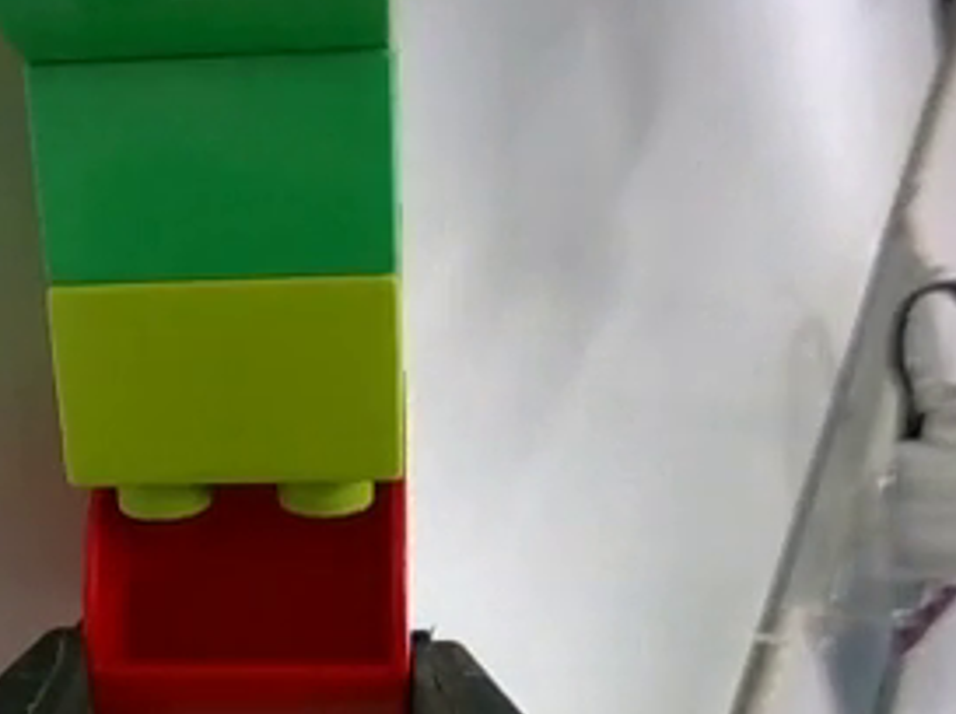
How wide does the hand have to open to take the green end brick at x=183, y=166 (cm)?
About 1.9 cm, judging by the image.
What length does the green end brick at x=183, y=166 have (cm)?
It's 3.2 cm long.
